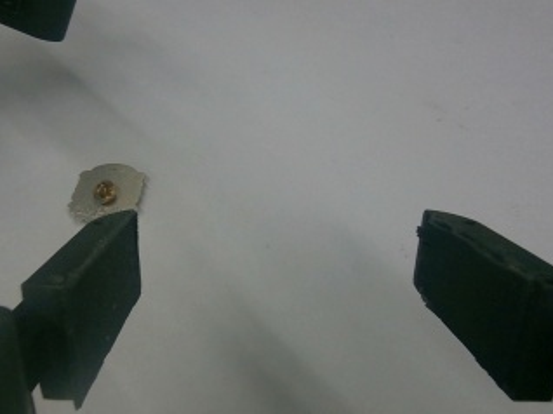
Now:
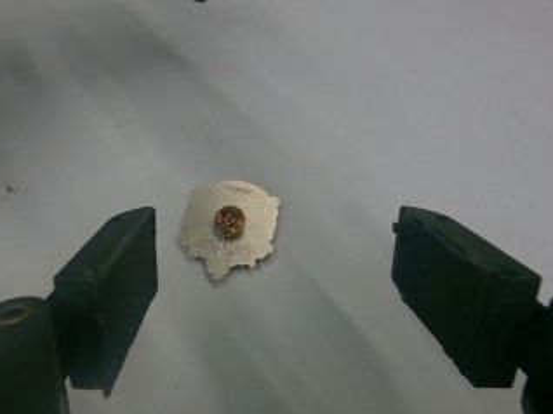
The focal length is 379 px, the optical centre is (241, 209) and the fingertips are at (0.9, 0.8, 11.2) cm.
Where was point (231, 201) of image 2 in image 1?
[106, 177]
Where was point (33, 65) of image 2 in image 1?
out of view
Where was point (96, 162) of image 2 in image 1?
[6, 162]
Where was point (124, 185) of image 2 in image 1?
[28, 176]
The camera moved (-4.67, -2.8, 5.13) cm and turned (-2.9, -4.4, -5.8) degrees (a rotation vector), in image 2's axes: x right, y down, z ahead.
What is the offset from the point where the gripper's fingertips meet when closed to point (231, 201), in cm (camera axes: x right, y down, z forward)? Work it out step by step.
Same point in image 1: (106, 177)
Lens distortion: small
Without the rotation = (106, 177) rotated by (2.9, 4.4, 5.8) degrees = (142, 147)
Shift in x = 142 - 231 = -89 px
Pixels from centre = 142 - 241 = -99 px
Depth = (focal length * move right - pixels from centre * move ahead) / shift = (379 * (-4.67) - (-99) * 5.13) / (-89) = (-1769.93 - (-507.87)) / (-89) = -1262.06 / (-89) = 14.2 cm
Right of the camera = (x - centre x) * depth / focal length = (231 - 241) * 14.2 / 379 = -0.4 cm
Down from the camera = (y - centre y) * depth / focal length = (201 - 209) * 14.2 / 379 = -0.3 cm
From the fingertips = (right, down, depth) - fingertips = (-0.4, -0.3, 14.2) - (0.9, 0.8, 11.2) = (-1.3, -1.1, 3.0) cm
Between the fingers? no
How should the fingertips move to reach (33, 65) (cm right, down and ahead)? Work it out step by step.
Same point in image 1: out of view, so can't triangulate
Depth ≈ 19.0 cm
Right of the camera = (x - centre x) * depth / focal length = (33 - 241) * 19.0 / 379 = -10.4 cm
Down from the camera = (y - centre y) * depth / focal length = (65 - 209) * 19.0 / 379 = -7.2 cm
From the fingertips = (right, down, depth) - fingertips = (-10.4, -7.2, 19.0) - (0.9, 0.8, 11.2) = (-11.3, -8.0, 7.8) cm
Between the fingers? no
